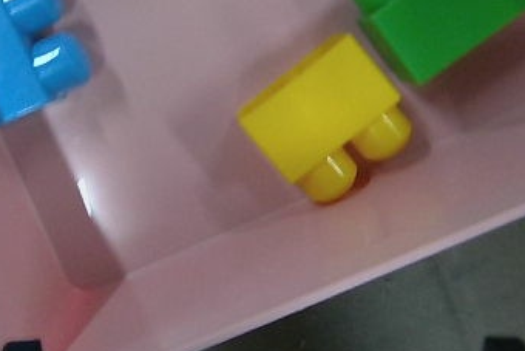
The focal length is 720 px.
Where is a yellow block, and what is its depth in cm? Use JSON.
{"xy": [335, 101], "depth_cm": 31.7}
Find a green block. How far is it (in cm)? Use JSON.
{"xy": [428, 20], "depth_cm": 31.3}
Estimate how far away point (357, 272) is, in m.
0.254
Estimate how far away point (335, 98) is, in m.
0.317
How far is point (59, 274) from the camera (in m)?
0.352
